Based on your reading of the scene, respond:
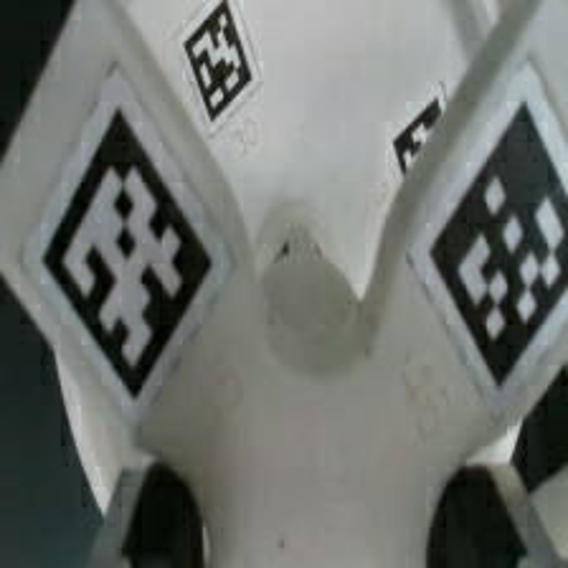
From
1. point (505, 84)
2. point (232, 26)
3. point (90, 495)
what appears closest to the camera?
point (505, 84)

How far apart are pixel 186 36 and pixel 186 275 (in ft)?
0.348

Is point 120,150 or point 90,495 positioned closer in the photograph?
point 120,150

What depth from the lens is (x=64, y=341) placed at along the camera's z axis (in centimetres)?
6.5

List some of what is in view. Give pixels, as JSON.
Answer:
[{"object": "round hub", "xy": [315, 292]}]

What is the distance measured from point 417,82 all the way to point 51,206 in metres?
0.135

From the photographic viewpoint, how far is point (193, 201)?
62 mm

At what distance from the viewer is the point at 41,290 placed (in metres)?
0.063

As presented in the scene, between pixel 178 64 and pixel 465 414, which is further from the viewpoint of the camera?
pixel 178 64

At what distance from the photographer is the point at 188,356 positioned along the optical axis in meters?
0.067

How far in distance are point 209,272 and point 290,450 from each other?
0.073 ft

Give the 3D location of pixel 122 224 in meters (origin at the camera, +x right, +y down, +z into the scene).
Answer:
(-0.026, -0.005, 0.062)

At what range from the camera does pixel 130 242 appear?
0.063 m

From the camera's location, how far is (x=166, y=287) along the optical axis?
0.211ft

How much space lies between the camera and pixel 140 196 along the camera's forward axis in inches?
2.42

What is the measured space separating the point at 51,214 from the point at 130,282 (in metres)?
0.013

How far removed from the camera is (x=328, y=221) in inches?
6.54

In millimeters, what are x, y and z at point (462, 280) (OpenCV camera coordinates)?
(27, 0, 63)
